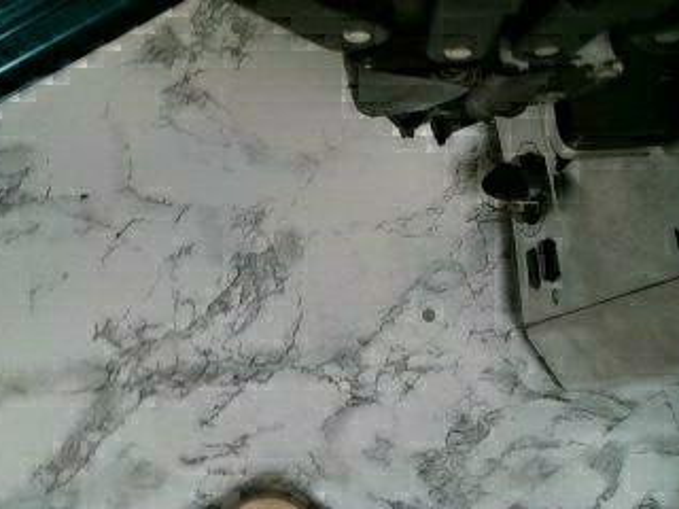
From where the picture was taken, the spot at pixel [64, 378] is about 29.2 centimetres away.
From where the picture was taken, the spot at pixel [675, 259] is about 17.8 centimetres away.
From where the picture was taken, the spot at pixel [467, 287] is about 31.3 centimetres away.
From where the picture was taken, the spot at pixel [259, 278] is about 30.8 centimetres away.
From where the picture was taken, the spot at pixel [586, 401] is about 30.5 centimetres away.
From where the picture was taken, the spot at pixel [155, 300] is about 30.2 centimetres away.
